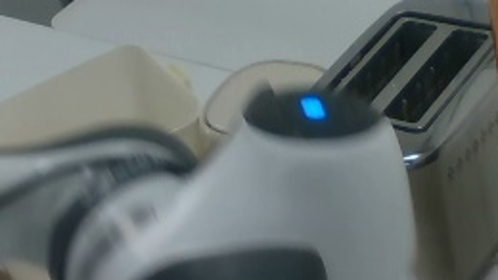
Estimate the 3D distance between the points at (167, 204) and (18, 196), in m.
0.097
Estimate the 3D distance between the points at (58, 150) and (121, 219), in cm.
8.0
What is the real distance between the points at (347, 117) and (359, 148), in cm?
1.7
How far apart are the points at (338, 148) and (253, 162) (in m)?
0.040
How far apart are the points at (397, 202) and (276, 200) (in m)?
0.065
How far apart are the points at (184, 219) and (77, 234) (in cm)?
6.7
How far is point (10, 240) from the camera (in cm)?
61.4
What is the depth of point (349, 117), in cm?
55.3
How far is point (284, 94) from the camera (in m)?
0.576
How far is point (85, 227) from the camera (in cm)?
57.4
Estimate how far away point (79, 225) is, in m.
0.579
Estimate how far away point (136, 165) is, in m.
0.599
